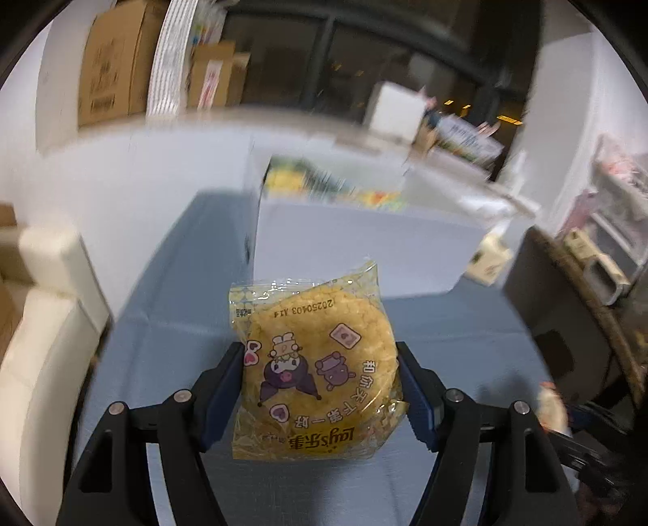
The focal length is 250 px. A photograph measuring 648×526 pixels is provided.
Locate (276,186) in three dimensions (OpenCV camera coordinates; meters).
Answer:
(-0.036, -0.078, 0.195)

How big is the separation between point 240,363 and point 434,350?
21.9cm

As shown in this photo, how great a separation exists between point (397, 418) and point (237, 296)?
100 millimetres

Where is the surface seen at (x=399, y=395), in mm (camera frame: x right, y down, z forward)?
(34, 49, 94)

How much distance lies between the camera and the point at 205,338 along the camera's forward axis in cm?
19.6

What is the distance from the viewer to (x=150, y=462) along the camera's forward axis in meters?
0.106

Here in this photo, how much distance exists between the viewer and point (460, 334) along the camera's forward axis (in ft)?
0.886

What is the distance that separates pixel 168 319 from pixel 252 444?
0.162 m

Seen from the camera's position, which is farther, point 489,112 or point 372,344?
point 489,112

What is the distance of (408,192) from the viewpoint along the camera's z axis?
410 millimetres

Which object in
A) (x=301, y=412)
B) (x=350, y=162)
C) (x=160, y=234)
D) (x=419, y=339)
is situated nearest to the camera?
(x=301, y=412)

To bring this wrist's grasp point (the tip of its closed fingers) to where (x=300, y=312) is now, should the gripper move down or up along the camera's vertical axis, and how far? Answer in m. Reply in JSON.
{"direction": "up", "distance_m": 0.019}

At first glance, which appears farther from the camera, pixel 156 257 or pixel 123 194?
pixel 123 194

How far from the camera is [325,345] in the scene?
4.21 inches

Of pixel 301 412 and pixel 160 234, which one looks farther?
pixel 160 234

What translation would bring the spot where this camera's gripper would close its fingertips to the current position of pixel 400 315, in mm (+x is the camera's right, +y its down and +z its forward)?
(94, 6, 143)

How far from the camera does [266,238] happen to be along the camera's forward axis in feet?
0.606

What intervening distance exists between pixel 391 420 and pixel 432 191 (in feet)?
1.205

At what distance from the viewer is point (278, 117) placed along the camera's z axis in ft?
1.669

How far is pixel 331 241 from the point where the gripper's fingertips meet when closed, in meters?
0.099

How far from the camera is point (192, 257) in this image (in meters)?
0.266

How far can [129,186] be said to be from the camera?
0.371 metres

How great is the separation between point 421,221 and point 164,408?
0.232 metres

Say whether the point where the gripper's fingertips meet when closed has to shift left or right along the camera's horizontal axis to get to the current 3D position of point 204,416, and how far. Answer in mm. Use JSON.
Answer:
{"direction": "left", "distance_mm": 35}

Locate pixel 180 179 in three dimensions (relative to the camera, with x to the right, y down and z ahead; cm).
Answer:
(-26.1, -18.9, 38.6)

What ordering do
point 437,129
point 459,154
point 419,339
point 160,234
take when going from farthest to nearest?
point 459,154 > point 437,129 > point 160,234 > point 419,339

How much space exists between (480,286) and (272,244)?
0.368m
